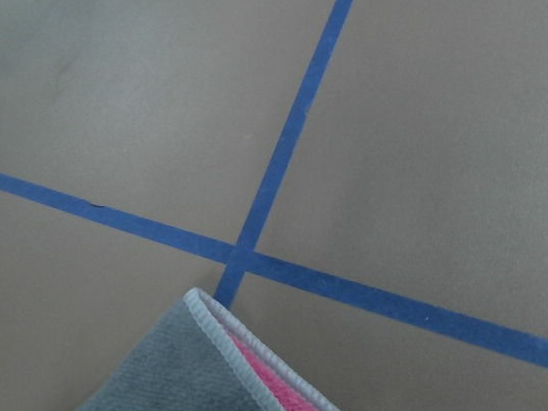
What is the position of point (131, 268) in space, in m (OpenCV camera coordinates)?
(-0.072, 0.032, 0.233)

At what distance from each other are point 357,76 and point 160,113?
11.4cm

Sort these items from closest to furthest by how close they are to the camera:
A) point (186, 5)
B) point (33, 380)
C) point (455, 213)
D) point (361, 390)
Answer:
point (361, 390)
point (455, 213)
point (33, 380)
point (186, 5)

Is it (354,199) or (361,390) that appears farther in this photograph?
(354,199)

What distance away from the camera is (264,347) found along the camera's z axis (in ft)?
0.600

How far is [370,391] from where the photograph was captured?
0.587 ft

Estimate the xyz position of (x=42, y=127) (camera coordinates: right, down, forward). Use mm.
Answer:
(-149, -50, 298)

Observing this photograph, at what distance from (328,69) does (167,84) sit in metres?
0.097

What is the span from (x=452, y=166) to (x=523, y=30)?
8.1cm

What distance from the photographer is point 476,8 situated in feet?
0.800

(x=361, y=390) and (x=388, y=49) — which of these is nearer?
(x=361, y=390)

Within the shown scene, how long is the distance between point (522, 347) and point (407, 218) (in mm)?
66

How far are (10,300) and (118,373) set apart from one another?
0.092m

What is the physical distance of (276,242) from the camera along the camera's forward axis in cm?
21.7

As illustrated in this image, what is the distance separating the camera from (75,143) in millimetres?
283

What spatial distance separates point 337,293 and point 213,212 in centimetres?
7.5

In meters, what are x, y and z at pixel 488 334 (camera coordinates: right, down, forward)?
(0.081, 0.049, 0.177)

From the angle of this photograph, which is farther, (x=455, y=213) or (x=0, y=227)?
(x=0, y=227)

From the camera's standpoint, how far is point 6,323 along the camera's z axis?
9.44 inches

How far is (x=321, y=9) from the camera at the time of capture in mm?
273

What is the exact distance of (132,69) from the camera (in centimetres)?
29.7

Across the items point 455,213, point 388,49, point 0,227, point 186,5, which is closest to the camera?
point 455,213

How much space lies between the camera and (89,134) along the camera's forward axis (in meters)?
0.283
